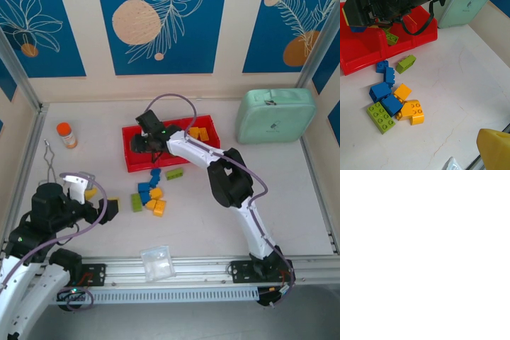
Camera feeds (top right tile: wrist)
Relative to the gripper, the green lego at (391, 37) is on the left.
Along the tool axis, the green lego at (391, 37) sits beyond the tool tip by 38.8 cm.
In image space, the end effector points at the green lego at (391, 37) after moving up.
